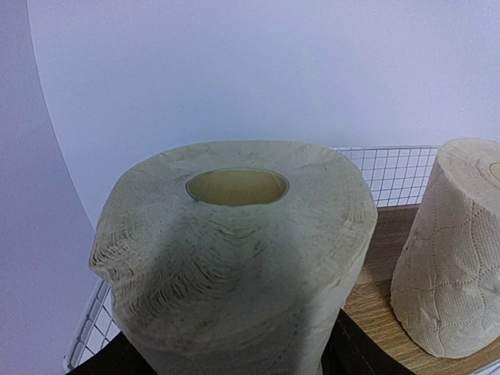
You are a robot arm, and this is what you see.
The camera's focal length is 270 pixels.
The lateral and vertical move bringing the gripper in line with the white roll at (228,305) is 3 millimeters left and 41 millimeters up.
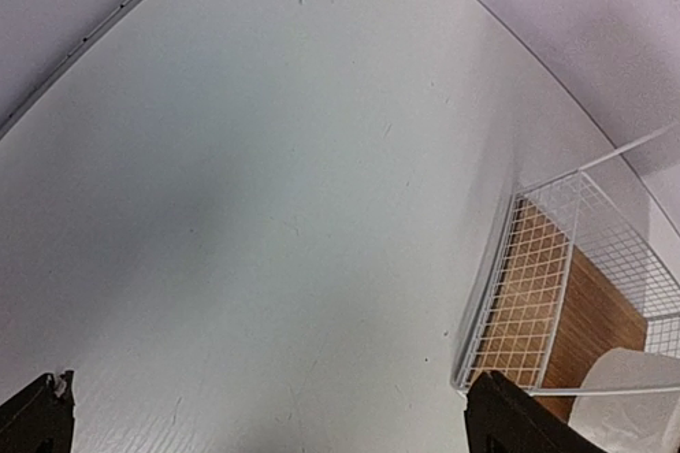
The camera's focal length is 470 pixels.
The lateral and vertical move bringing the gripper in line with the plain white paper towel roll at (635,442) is 282 millimeters right and 207 millimeters down.
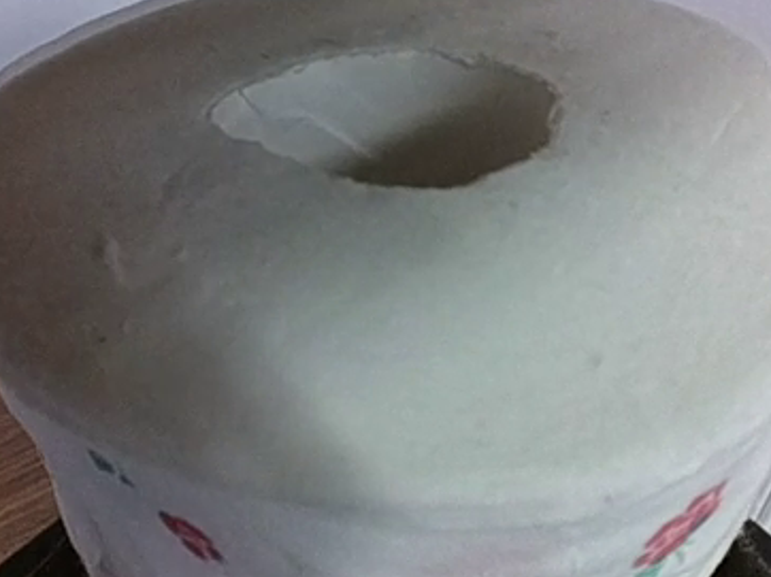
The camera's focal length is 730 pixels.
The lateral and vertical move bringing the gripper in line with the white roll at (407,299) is 1 millimeter right and 54 millimeters up.
